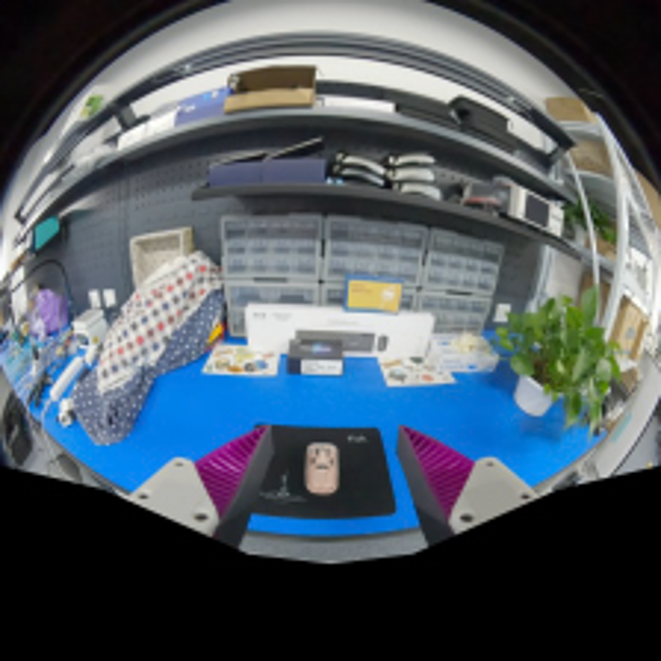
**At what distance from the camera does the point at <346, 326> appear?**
I'd estimate 72.1 cm.

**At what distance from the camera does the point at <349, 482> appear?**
I'd estimate 39.5 cm.

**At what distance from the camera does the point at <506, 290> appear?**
I'd estimate 90.3 cm.

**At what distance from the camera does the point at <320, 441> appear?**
I'd estimate 47.9 cm.

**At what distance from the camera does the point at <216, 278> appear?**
I'd estimate 77.4 cm.

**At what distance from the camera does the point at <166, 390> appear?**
I'd estimate 55.8 cm.

